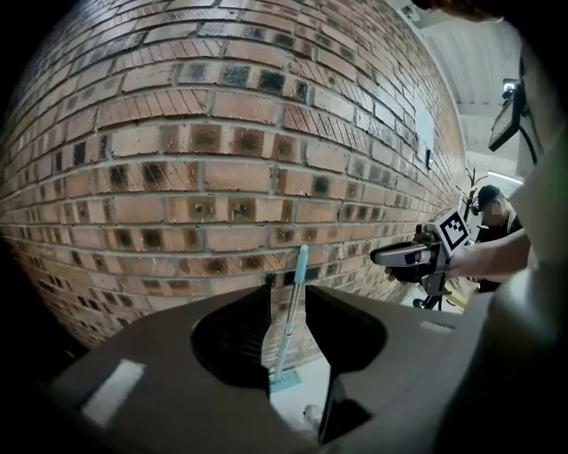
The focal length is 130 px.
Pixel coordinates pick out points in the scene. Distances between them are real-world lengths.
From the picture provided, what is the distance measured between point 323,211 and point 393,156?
1.067 feet

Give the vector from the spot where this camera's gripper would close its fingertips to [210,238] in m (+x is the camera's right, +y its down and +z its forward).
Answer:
(-0.151, -0.025, 0.124)

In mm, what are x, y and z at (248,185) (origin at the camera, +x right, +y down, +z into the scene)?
(-66, -68, 228)

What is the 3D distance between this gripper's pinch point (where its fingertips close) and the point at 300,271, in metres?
0.21

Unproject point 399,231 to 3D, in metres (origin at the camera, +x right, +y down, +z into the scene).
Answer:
(0.521, 0.036, 0.505)

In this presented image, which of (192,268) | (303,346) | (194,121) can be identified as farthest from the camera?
(303,346)

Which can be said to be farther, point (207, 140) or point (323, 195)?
point (323, 195)

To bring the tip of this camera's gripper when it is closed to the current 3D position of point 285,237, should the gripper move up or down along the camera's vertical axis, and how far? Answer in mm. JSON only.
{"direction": "up", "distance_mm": 24}

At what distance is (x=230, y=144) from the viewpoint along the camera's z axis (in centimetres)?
19.3

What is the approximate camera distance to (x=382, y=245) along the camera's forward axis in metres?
0.47

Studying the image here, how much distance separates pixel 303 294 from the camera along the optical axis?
0.39m

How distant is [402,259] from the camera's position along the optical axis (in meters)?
0.19

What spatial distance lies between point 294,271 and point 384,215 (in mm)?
370

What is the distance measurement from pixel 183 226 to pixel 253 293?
0.21 meters

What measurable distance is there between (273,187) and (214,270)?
212 millimetres

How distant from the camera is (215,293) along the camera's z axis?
0.28m

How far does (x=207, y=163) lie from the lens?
191 millimetres

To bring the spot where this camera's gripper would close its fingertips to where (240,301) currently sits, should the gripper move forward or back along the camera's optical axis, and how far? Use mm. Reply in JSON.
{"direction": "back", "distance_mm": 43}

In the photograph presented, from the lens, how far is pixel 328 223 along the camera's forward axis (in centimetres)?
32.3

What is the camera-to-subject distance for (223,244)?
0.25 m

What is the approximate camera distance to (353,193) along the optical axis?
322 millimetres

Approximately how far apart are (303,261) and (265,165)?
221 mm

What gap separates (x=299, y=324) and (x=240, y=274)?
36.9 cm

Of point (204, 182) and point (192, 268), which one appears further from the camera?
point (192, 268)

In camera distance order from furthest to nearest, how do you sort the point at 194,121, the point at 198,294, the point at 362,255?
1. the point at 362,255
2. the point at 198,294
3. the point at 194,121

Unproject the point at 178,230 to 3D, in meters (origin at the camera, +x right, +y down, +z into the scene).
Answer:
(-0.197, 0.013, 0.207)

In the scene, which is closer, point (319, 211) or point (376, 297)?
point (319, 211)
